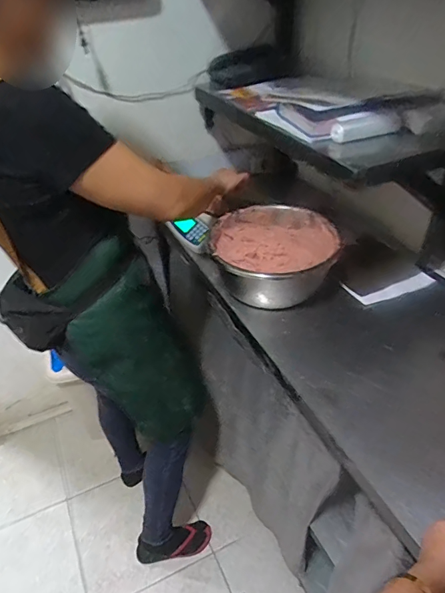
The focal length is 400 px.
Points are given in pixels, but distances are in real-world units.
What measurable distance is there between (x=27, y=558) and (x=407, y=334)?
137.5 centimetres

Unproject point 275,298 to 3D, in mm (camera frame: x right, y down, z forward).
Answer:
(111, 7, 848)

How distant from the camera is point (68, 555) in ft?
4.10

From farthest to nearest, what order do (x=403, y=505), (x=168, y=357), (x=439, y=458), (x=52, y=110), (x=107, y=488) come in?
(x=107, y=488) > (x=168, y=357) > (x=52, y=110) > (x=439, y=458) > (x=403, y=505)

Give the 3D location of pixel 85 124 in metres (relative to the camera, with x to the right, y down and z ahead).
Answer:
(-0.220, -0.271, 0.682)

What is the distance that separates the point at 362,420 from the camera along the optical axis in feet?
2.16

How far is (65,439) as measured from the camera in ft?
5.19

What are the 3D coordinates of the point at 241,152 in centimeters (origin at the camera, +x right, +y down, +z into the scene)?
(6.2, -47.0, 140.1)

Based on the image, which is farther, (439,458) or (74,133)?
(74,133)

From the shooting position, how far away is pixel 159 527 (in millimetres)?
1154

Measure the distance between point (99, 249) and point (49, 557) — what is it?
111.7 centimetres

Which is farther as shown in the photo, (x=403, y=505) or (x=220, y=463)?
(x=220, y=463)

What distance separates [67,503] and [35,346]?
84.4 cm

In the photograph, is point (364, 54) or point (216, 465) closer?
point (364, 54)

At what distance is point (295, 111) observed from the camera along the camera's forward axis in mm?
892

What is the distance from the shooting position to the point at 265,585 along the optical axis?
3.698 ft

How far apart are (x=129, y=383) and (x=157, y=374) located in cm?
6.5

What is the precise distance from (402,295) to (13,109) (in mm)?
793

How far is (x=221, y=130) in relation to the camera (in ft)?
4.46

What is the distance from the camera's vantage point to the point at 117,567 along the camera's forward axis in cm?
120.5

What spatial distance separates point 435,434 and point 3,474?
5.048ft

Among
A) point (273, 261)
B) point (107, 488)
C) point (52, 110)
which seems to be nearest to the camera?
point (52, 110)

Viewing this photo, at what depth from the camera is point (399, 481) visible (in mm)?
562
